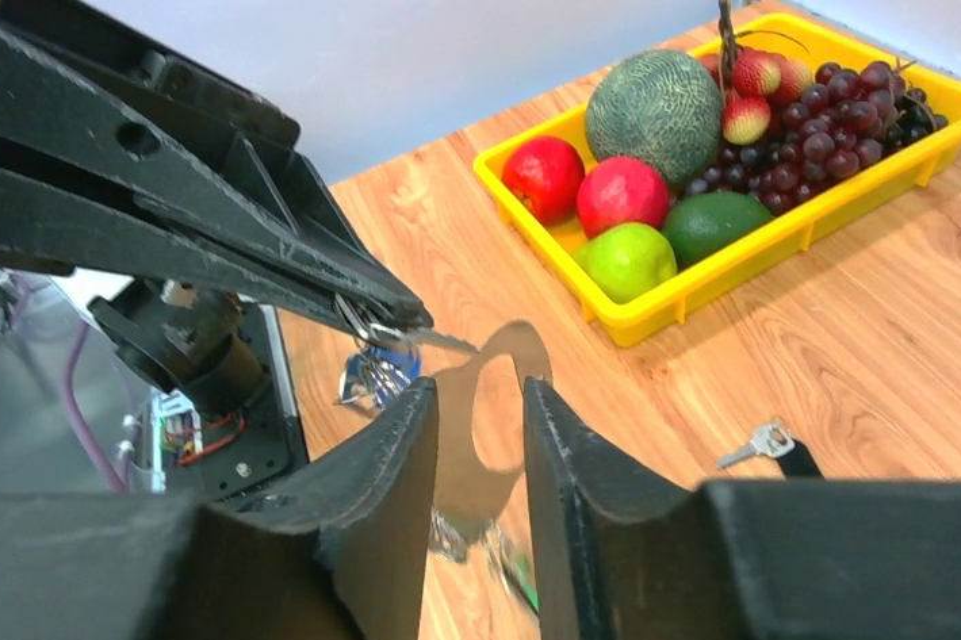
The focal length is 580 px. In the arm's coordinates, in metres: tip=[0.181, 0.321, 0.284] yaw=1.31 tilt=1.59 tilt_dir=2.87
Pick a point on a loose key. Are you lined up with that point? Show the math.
Loose key: at (757, 441)
Going straight down, the gripper lands at: (563, 636)
Gap right in the image ≈ 0.142 m
Gap up in the image ≈ 0.111 m
Image right, in the arm's axes = (cos(yaw), sin(yaw)) = (cos(1.31), sin(1.31)) = (0.258, 0.966)
Image up, in the arm's axes = (-sin(yaw), cos(yaw)) = (-0.966, 0.258)
Move = gap right × image right + gap up × image up = 0.142 × (0.258, 0.966) + 0.111 × (-0.966, 0.258) = (-0.071, 0.166) m
Target = tip + move = (0.181, 0.321) + (-0.071, 0.166) = (0.110, 0.487) m
Length of the move = √((-0.071)² + 0.166²) = 0.181 m
Lined up (within 0.02 m)? 0.181 ≥ 0.02, so no
